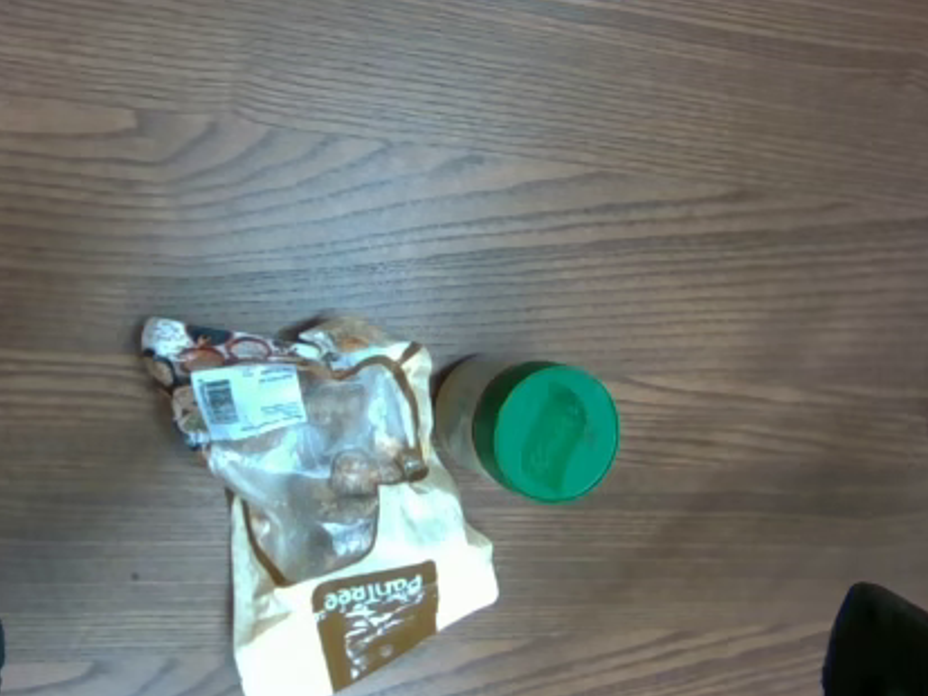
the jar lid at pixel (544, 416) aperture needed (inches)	3
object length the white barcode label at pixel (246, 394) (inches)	2
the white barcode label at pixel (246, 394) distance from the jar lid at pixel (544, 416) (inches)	6
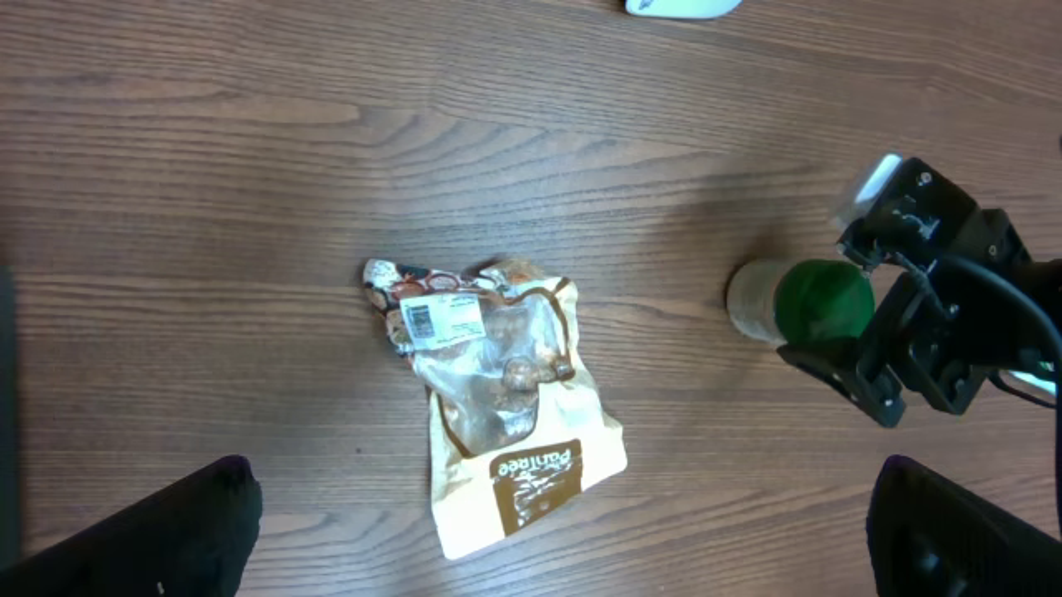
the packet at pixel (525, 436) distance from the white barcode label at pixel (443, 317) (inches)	4
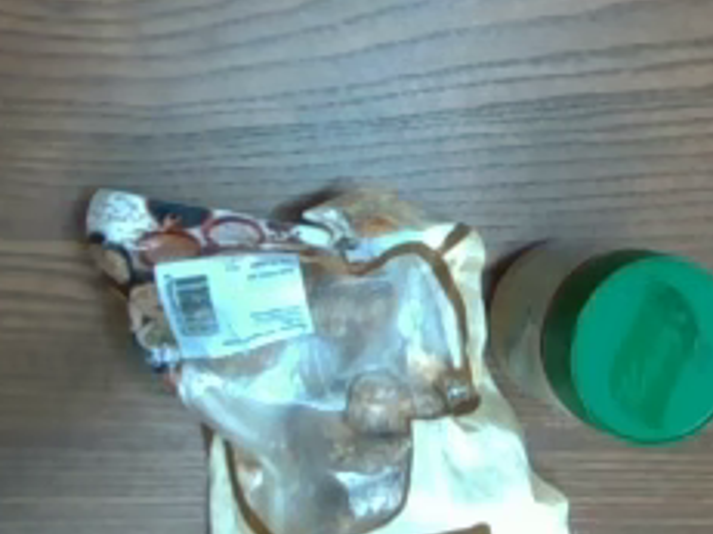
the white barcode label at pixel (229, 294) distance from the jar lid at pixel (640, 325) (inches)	6
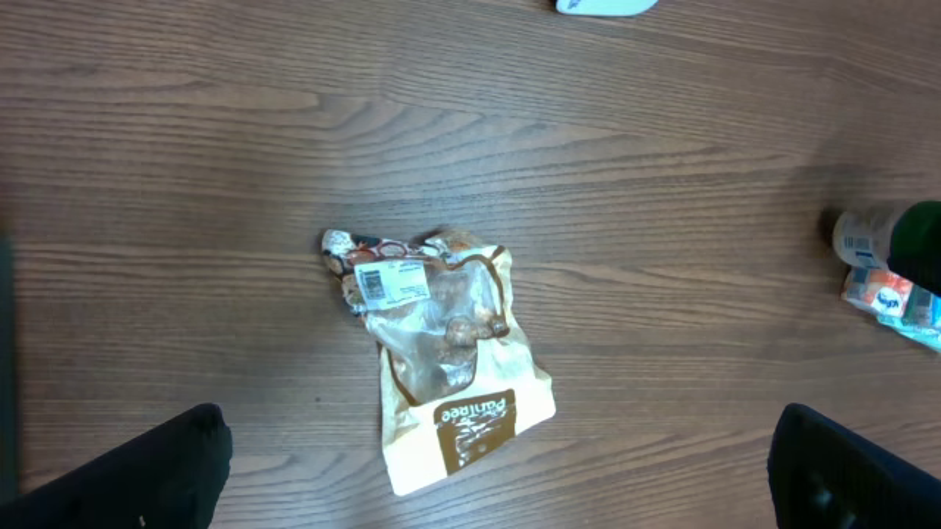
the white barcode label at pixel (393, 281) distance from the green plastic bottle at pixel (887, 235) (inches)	17
